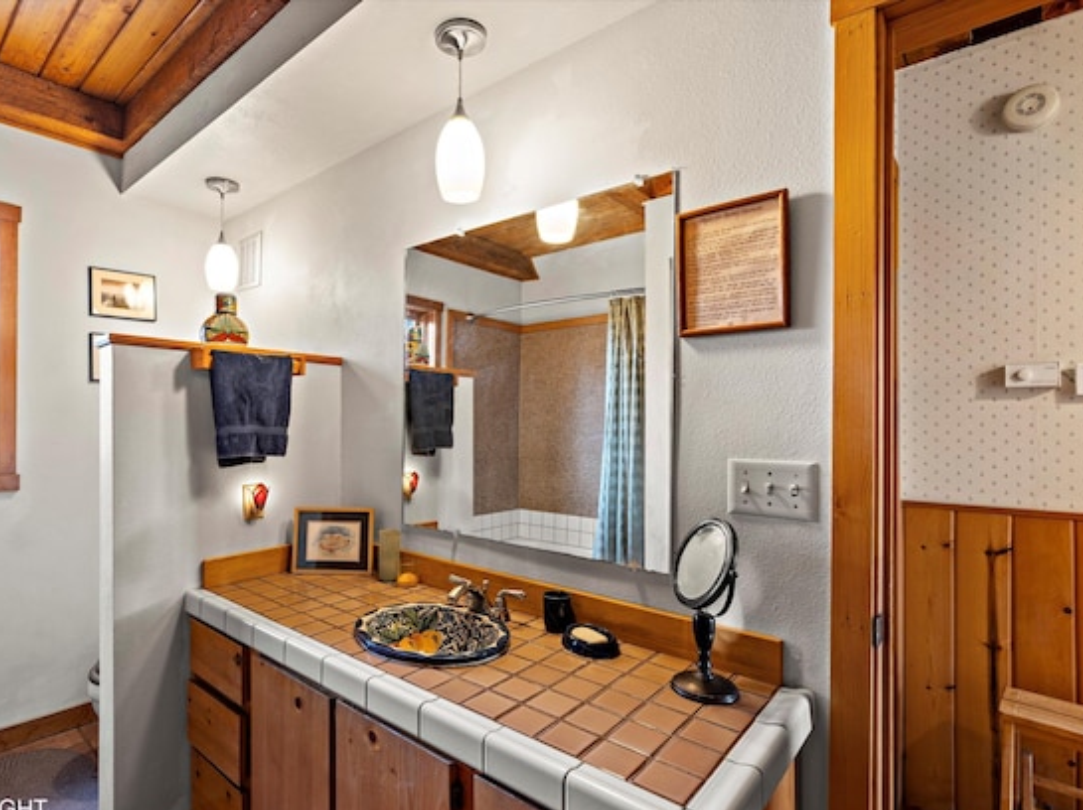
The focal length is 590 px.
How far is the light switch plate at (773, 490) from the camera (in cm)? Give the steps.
Edge pixels: (727, 487), (819, 491)
Physical size ≈ 19.1 cm
Apparent size = sqrt((819 - 727)^2 + (491 - 487)^2) = 92 px
Depth = focal length * physical size / apparent size = 590 * 19.1 / 92 = 122.5 cm
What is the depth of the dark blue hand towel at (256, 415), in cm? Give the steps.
Edge pixels: (251, 353), (251, 463)
Physical size ≈ 35.0 cm
Apparent size = 463 - 353 = 110 px
Depth = focal length * physical size / apparent size = 590 * 35.0 / 110 = 187.7 cm
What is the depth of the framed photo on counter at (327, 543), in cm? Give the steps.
Edge pixels: (292, 539), (372, 539)
Physical size ≈ 28.0 cm
Apparent size = 372 - 292 = 80 px
Depth = focal length * physical size / apparent size = 590 * 28.0 / 80 = 206.5 cm
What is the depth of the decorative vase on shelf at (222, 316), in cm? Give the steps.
Edge pixels: (225, 293), (225, 343)
Physical size ≈ 17.8 cm
Apparent size = 343 - 293 = 50 px
Depth = focal length * physical size / apparent size = 590 * 17.8 / 50 = 210.0 cm
